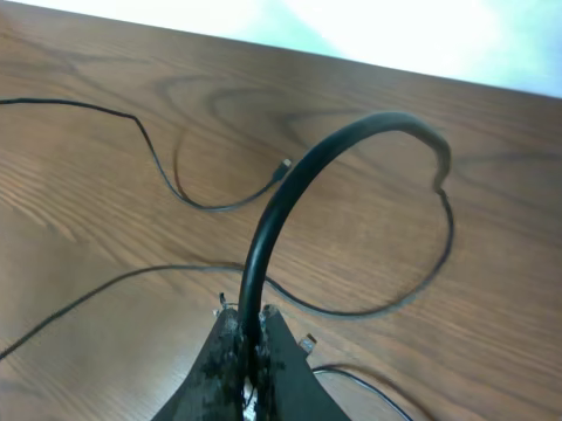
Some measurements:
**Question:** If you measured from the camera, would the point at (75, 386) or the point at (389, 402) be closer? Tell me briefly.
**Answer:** The point at (389, 402) sits closer.

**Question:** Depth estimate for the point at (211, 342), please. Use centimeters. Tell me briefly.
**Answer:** About 7 cm from the camera.

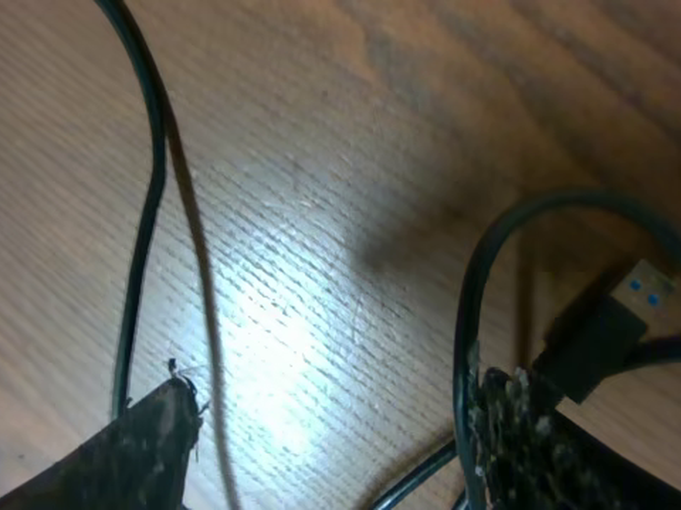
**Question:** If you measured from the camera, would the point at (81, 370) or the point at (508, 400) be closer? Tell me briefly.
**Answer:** The point at (508, 400) sits closer.

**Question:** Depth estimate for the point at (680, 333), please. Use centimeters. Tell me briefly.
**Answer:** About 13 cm from the camera.

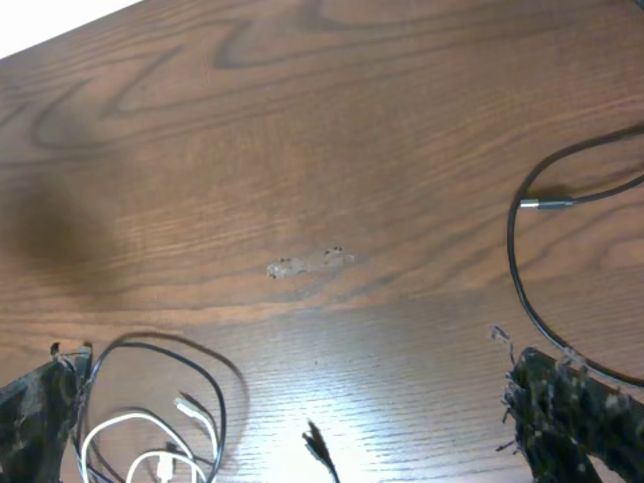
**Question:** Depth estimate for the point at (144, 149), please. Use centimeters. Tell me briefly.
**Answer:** About 44 cm from the camera.

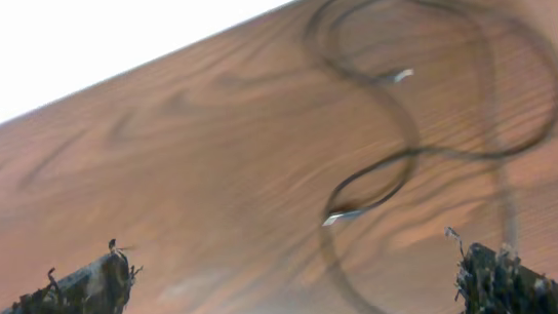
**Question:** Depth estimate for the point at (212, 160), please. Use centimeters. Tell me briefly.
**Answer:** About 43 cm from the camera.

